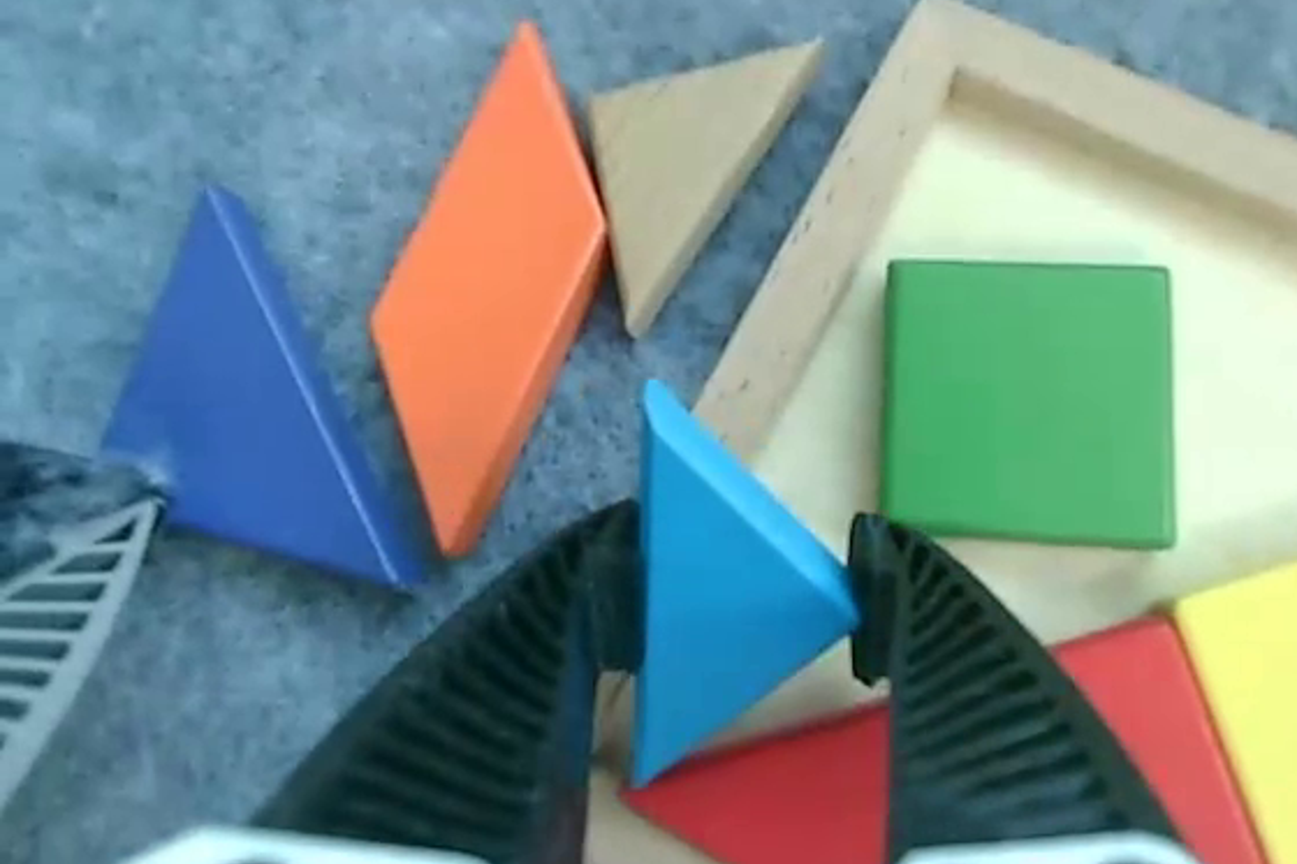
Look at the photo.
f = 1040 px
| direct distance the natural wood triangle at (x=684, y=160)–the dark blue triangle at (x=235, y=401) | 0.07 meters |
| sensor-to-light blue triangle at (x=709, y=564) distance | 0.11 meters |
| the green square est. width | 0.03 meters |
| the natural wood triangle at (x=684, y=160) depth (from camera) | 0.14 meters |
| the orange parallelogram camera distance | 0.14 meters |
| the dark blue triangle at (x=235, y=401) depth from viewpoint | 0.14 meters |
